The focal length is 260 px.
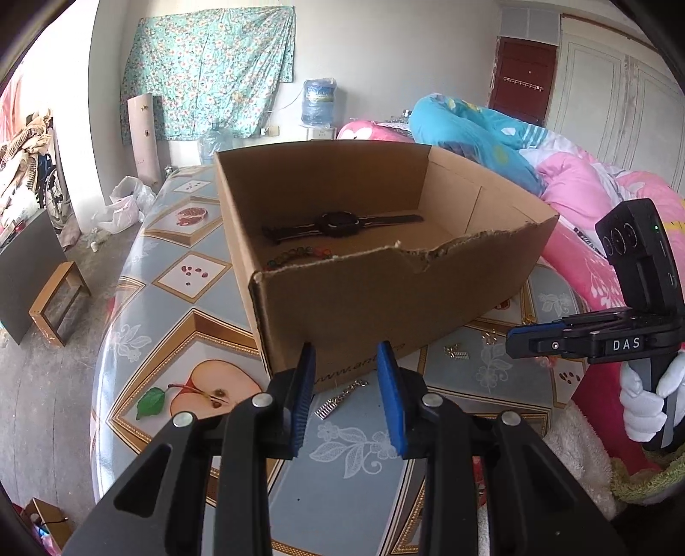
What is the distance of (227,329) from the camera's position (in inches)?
8.07

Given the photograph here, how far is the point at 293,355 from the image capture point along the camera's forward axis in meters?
0.13

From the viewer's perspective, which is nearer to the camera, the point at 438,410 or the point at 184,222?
the point at 438,410

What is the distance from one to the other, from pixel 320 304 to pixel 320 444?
0.334 feet

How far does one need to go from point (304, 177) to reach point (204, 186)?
267mm

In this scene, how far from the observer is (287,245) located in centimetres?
29.7

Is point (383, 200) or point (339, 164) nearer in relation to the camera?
point (339, 164)

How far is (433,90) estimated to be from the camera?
1.92 metres

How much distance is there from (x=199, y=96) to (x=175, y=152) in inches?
19.39

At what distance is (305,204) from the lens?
0.31 m

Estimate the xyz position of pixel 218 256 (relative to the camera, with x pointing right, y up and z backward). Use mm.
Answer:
(-140, 36, -274)

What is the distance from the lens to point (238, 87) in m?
1.44

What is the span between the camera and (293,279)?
3.65 inches

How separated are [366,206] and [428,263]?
259 mm

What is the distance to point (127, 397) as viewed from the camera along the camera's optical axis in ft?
0.46

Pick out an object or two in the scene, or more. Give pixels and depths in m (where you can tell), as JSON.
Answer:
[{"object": "open cardboard box", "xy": [385, 299], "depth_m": 0.129}, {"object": "silver earring", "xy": [338, 402], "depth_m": 0.172}, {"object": "beaded bracelet", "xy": [296, 255]}, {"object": "black watch", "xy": [340, 223], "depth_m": 0.318}, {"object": "table", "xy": [171, 308], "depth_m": 0.210}]

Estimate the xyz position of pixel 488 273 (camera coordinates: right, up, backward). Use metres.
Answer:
(0.109, 0.011, -0.177)
